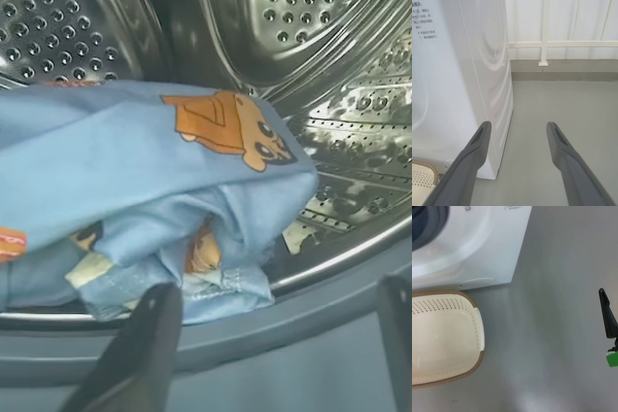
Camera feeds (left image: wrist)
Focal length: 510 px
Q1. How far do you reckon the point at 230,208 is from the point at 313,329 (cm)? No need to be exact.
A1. 5

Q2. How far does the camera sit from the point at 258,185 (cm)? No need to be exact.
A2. 17

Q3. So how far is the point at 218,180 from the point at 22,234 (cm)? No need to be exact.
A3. 6

